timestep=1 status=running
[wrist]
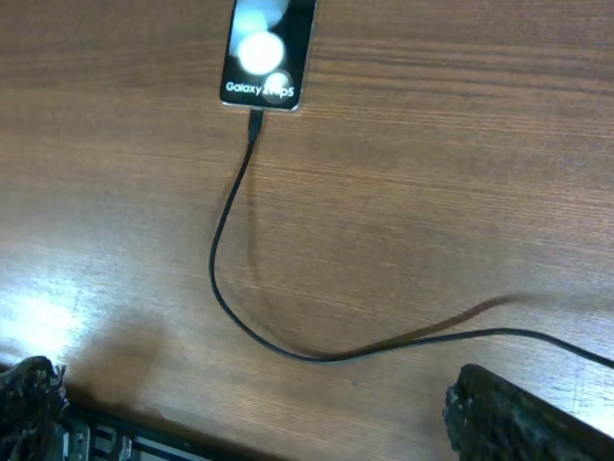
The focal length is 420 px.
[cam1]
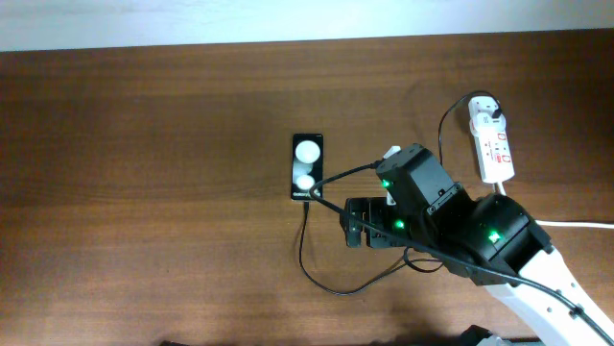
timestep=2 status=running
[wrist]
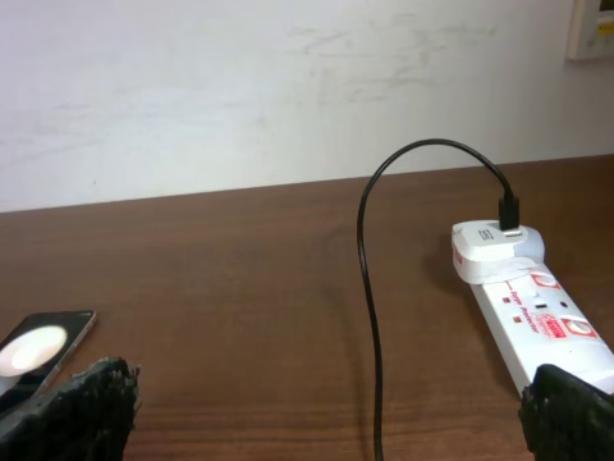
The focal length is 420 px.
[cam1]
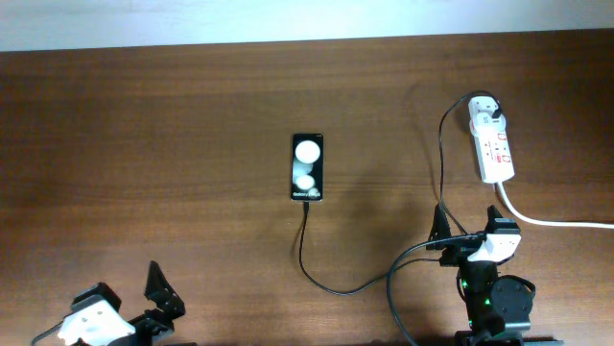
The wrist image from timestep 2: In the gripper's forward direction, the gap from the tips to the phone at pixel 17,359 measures 19.6 centimeters.
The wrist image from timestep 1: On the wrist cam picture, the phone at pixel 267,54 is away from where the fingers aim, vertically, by 6.1 centimeters up.
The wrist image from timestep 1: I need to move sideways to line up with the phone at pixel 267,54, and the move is 0.6 centimeters to the right.
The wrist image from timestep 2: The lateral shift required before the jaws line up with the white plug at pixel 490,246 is 12.5 centimeters to the right.
